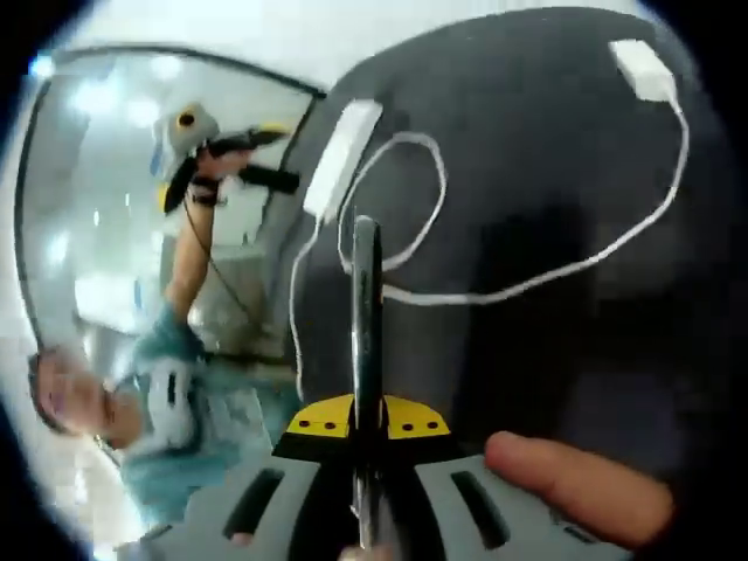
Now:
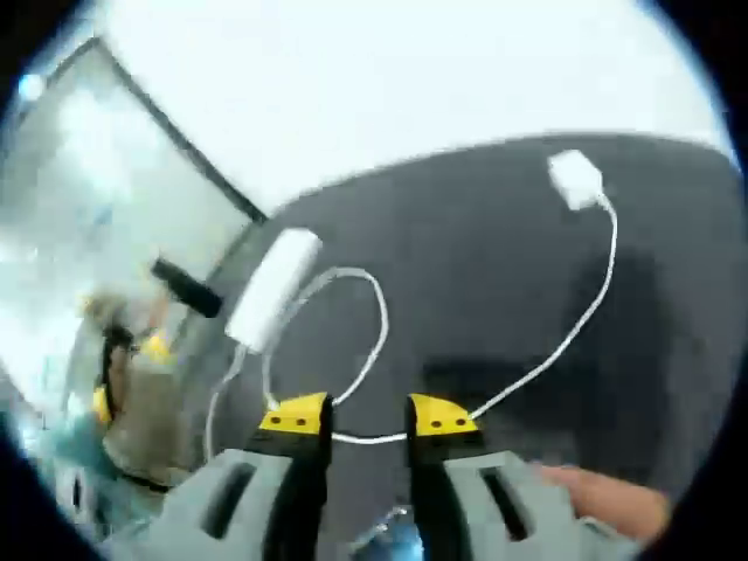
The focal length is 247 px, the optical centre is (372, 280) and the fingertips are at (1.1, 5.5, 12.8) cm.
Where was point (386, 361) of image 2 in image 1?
[442, 226]
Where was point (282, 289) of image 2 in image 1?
[347, 159]
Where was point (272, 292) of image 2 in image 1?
[337, 166]
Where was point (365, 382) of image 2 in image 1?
[423, 245]
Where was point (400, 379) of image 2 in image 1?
[454, 243]
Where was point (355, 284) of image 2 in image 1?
[413, 150]
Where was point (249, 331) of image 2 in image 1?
[321, 202]
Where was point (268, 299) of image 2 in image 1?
[334, 173]
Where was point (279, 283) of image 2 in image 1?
[344, 154]
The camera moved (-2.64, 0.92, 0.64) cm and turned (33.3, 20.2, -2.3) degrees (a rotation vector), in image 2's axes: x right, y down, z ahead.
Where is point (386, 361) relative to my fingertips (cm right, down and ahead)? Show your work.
Match in image 1: (442, 226)
Lens distortion: too large to triangulate
Estimated depth ≈ 19.5 cm
Right of the camera ≈ 1.1 cm
Down from the camera ≈ 6.6 cm
Offset = (right, down, depth) - fingertips = (1.1, 6.6, 19.5) - (1.1, 5.5, 12.8) = (0.0, 1.1, 6.7) cm
Between the fingers? no
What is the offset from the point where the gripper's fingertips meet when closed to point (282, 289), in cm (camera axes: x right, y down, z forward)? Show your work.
Match in image 1: (347, 159)
Lens distortion: too large to triangulate
Estimated depth ≈ 33.0 cm
Right of the camera ≈ -12.7 cm
Down from the camera ≈ 1.2 cm
Offset = (right, down, depth) - fingertips = (-12.7, 1.2, 33.0) - (1.1, 5.5, 12.8) = (-13.8, -4.3, 20.2) cm
Between the fingers? no
